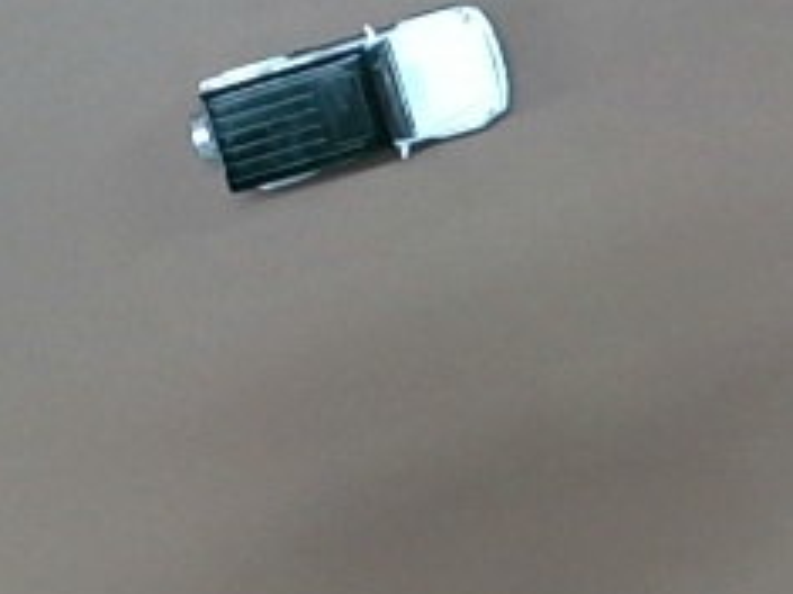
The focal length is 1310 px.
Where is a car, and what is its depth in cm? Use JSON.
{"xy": [291, 116], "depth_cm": 54.2}
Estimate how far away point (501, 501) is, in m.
0.611
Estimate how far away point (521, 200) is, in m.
0.583
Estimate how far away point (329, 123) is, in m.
0.544
